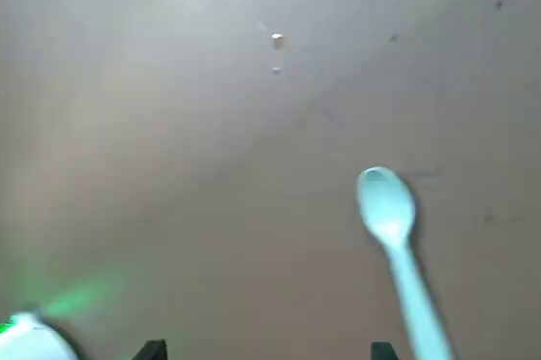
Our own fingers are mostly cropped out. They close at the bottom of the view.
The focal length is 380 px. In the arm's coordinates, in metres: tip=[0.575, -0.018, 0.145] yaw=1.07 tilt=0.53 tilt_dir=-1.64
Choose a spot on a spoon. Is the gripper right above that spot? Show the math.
Spoon: at (402, 262)
Going straight down, the gripper lands at: (372, 235)
Gap right in the picture ≈ 0.024 m
Gap up in the picture ≈ -0.015 m
Picture right, in the arm's axes = (cos(yaw), sin(yaw)) = (cos(1.07), sin(1.07)) = (0.480, 0.877)
Picture up, in the arm's axes = (-sin(yaw), cos(yaw)) = (-0.877, 0.480)
Move = gap right × picture right + gap up × picture up = 0.024 × (0.480, 0.877) + (-0.015) × (-0.877, 0.480) = (0.025, 0.014) m
Goal = tip + move = (0.575, -0.018) + (0.025, 0.014) = (0.600, -0.004) m
Distance to move = √(0.025² + 0.014²) = 0.029 m
Lined up (within 0.02 m)? 0.029 ≥ 0.02, so no
